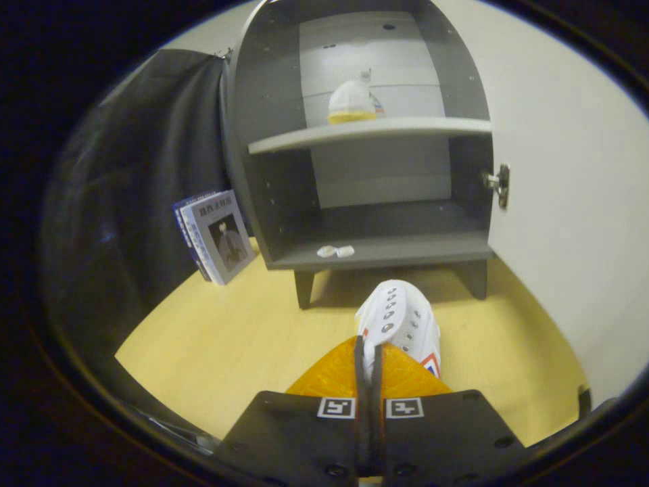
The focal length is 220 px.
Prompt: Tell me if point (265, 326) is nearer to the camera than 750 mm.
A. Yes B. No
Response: A

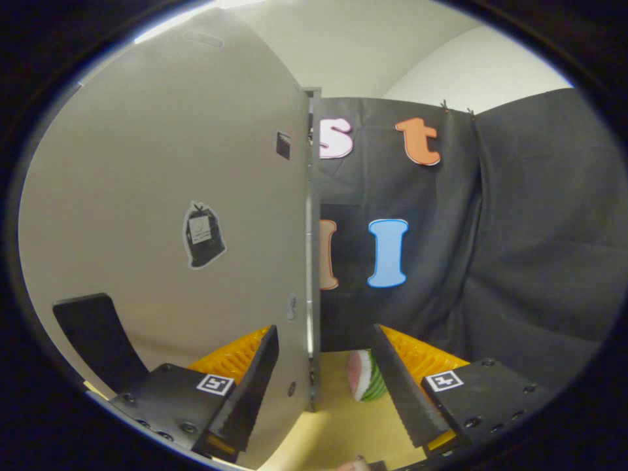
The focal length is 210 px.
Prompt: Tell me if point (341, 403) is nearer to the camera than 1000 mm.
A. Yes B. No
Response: A

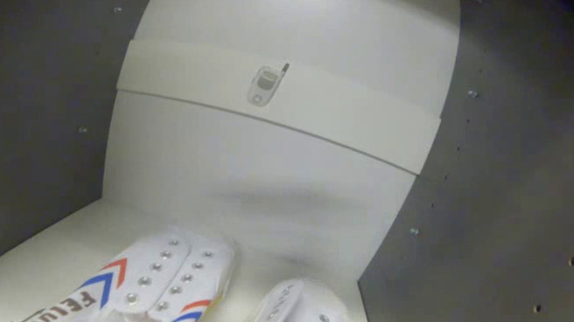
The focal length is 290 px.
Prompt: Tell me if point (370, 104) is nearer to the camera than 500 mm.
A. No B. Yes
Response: B

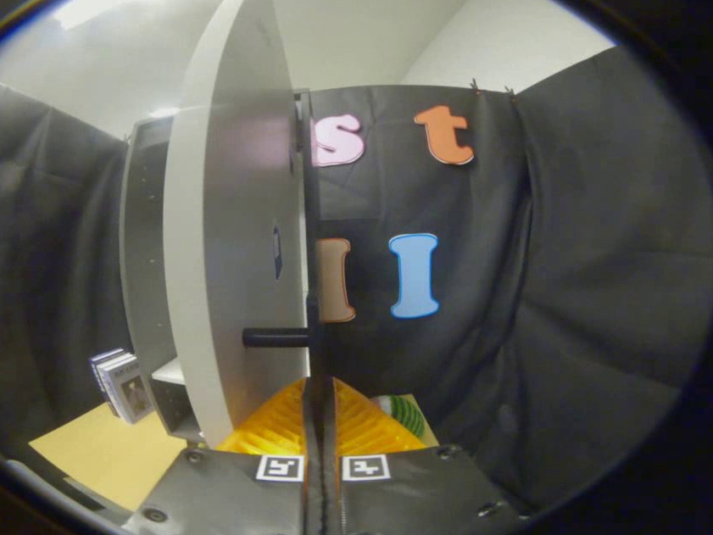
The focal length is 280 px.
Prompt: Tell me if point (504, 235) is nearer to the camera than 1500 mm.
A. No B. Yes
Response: B

